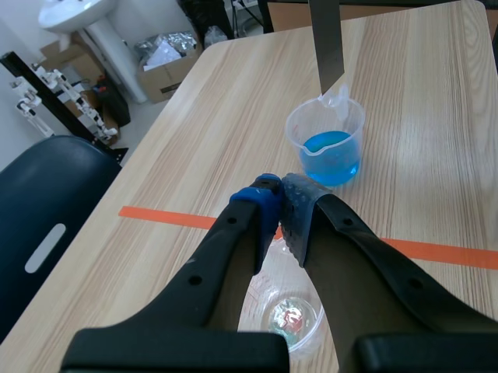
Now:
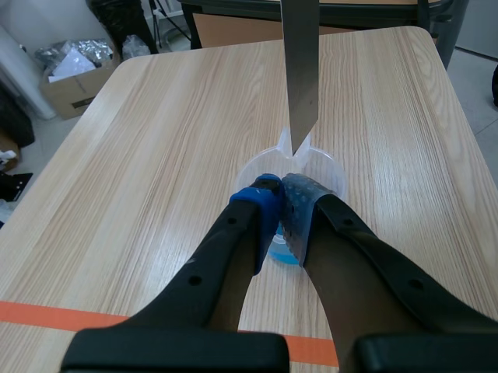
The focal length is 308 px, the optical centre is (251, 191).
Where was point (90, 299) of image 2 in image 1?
[183, 207]
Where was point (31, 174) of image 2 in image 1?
[127, 149]
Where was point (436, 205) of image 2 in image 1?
[450, 149]
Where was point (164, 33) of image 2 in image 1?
[242, 23]
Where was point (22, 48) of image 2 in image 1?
[124, 43]
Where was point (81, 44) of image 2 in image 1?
[170, 37]
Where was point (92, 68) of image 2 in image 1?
[179, 57]
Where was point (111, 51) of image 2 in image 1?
[195, 42]
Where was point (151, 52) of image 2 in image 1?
[229, 39]
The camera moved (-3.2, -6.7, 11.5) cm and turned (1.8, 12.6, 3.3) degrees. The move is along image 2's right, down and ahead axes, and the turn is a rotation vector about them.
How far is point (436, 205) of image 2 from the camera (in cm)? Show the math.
Same point in image 1: (450, 149)
Lens distortion: small
With the camera's turn undone = (450, 149) rotated by (-1.8, -12.6, -3.3) degrees = (362, 154)
Parallax in x = 362 − 436 = -74 px
Pixels from centre = 362 − 251 = 111 px
Depth = (focal length × move right − pixels from centre × move ahead) ÷ parallax = (308 × (-3.2) − 111 × 11.5) ÷ (-74) = (-985.6 − 1276.5) ÷ (-74) = -2262.1 ÷ (-74) = 30.6 cm
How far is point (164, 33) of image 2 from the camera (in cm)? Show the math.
Same point in image 1: (242, 23)
Lens distortion: small
With the camera's turn undone = (242, 23) rotated by (-1.8, -12.6, -3.3) degrees = (164, 33)
Parallax in x = 164 − 164 = 0 px, too small to triangulate
Depth ≈ 227.8 cm
